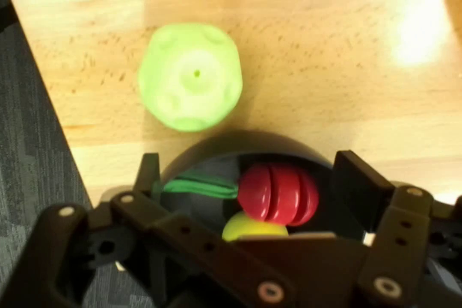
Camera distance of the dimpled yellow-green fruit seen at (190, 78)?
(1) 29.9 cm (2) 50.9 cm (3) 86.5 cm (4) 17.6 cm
(4)
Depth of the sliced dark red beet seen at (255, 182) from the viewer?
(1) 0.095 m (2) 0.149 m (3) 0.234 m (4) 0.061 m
(3)
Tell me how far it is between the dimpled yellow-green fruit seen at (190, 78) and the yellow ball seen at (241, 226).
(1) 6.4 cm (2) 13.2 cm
(2)
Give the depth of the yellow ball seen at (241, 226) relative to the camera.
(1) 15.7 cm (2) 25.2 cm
(2)
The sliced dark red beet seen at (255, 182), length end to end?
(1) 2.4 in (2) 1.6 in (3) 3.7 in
(2)
